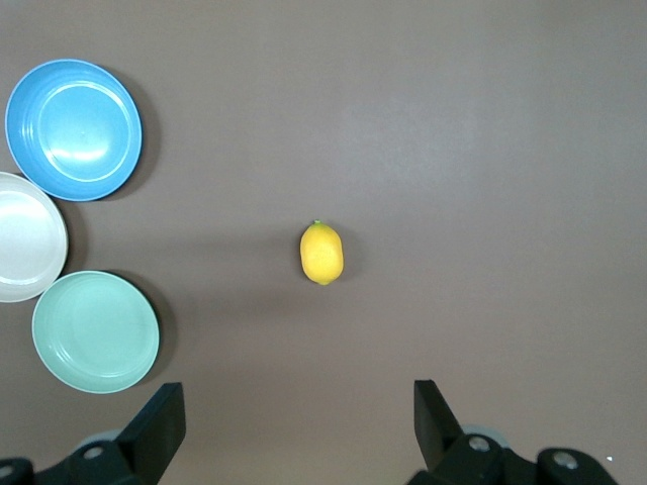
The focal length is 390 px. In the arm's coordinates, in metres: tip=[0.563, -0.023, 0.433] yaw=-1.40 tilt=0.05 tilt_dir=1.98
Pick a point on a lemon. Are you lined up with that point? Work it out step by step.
Lemon: at (321, 255)
Going straight down, the gripper lands at: (328, 252)
Error right in the image: about -0.009 m
Error up in the image: about -0.004 m
Image right, in the arm's axes = (cos(yaw), sin(yaw)) = (cos(-1.40), sin(-1.40)) = (0.170, -0.985)
Image up, in the arm's axes = (-sin(yaw), cos(yaw)) = (0.985, 0.170)
Move = error right * image right + error up * image up = -0.009 * (0.170, -0.985) + (-0.004) * (0.985, 0.170) = (-0.005, 0.008) m
Goal = tip + move = (0.563, -0.023) + (-0.005, 0.008) = (0.558, -0.015) m
Length of the move = sqrt((-0.005)^2 + 0.008^2) = 0.009 m
Lined up (within 0.02 m)? 0.009 < 0.02, so yes
